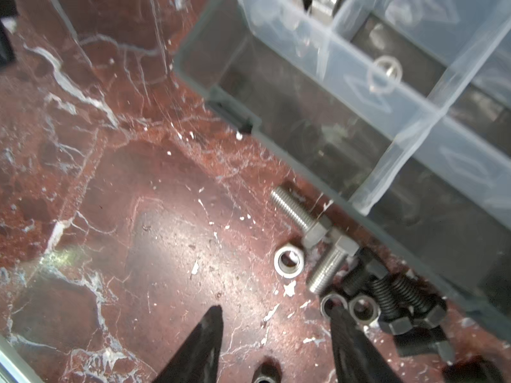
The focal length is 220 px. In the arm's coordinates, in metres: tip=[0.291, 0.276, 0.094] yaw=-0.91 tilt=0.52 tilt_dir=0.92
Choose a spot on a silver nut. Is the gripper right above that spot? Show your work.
Silver nut: pixel (289, 259)
Going straight down, the gripper lands at: (286, 264)
Offset right in the image ≈ 0.003 m
Offset up in the image ≈ 0.002 m
Image right, in the arm's axes = (cos(yaw), sin(yaw)) = (cos(-0.91), sin(-0.91)) = (0.614, -0.790)
Image up, in the arm's axes = (-sin(yaw), cos(yaw)) = (0.790, 0.614)
Move = offset right × image right + offset up × image up = 0.003 × (0.614, -0.790) + 0.002 × (0.790, 0.614) = (0.003, -0.001) m
New position = tip + move = (0.291, 0.276) + (0.003, -0.001) = (0.294, 0.275) m
Distance to move = √(0.003² + (-0.001)²) = 0.003 m
Lined up (within 0.02 m)? 0.003 < 0.02, so yes
